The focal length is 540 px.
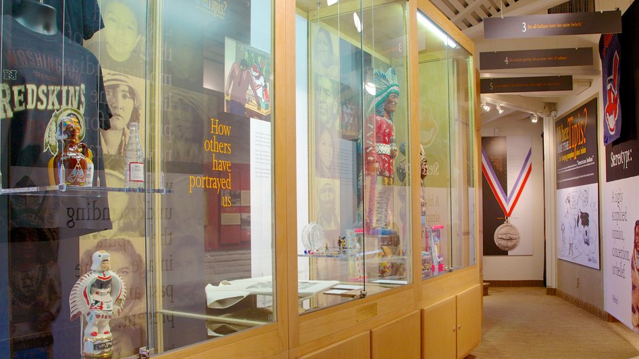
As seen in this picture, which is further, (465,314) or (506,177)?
(506,177)

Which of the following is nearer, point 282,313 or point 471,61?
point 282,313

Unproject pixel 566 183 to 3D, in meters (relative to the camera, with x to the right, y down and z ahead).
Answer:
(3.98, 0.06, 8.67)

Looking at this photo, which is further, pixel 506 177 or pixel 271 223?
pixel 506 177

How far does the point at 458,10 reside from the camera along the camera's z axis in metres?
7.02

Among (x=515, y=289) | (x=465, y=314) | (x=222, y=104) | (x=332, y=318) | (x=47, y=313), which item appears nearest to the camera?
(x=47, y=313)

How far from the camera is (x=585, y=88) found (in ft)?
25.3

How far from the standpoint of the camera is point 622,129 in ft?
18.8

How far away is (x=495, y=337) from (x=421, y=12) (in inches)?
155

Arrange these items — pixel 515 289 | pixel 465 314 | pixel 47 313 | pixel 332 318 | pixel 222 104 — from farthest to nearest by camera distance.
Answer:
pixel 515 289, pixel 465 314, pixel 332 318, pixel 222 104, pixel 47 313

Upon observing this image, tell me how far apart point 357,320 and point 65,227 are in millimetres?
1699

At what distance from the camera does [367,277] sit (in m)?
3.03

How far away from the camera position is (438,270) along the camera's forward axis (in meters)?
4.05

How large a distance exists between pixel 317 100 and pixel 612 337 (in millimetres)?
5121

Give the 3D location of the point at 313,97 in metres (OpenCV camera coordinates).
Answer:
(-0.03, -0.44, 2.91)

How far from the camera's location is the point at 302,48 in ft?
8.94

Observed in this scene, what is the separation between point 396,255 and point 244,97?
164cm

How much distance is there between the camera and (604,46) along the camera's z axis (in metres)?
6.24

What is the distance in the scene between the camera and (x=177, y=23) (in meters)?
1.96

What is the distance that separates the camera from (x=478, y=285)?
488 centimetres

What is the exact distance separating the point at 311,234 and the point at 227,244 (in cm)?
75

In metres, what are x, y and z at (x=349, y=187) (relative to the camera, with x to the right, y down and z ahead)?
(0.17, 0.04, 3.06)

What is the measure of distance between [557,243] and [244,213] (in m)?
8.33
